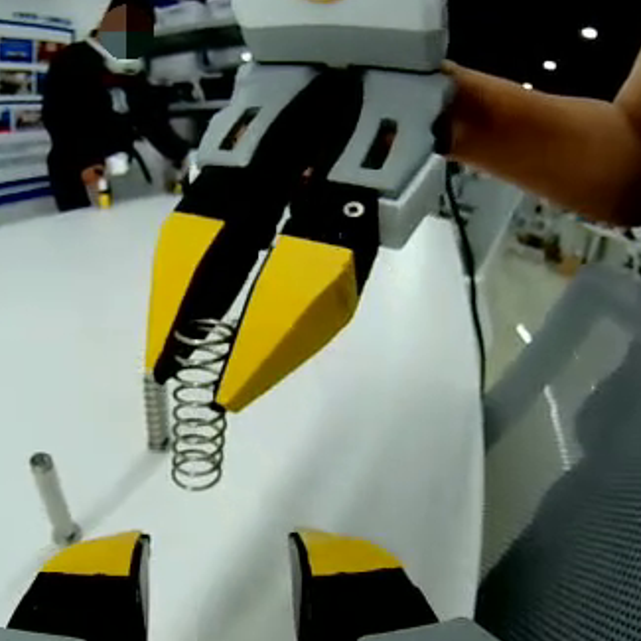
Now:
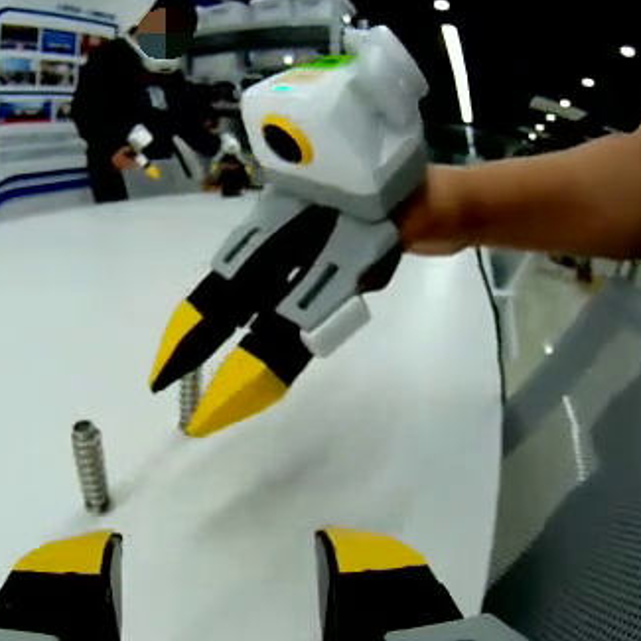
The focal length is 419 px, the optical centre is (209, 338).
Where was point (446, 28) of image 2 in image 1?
hidden
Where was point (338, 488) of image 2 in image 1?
[313, 498]
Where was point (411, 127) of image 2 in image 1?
moved
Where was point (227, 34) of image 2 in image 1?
[185, 34]
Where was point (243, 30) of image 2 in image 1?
[201, 29]
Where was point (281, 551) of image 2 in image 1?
[256, 570]
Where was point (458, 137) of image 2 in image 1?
hidden
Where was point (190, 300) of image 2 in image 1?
moved
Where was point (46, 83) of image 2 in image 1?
[4, 93]
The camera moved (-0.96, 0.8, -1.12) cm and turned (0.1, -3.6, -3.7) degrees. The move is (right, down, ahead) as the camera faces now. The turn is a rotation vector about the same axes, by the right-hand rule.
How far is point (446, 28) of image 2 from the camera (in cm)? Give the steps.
Match in image 1: hidden, so can't triangulate
Estimated depth ≈ 316.4 cm
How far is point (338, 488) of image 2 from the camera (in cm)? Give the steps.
Match in image 1: (313, 498)
Lens distortion: too large to triangulate
Estimated depth ≈ 23.9 cm
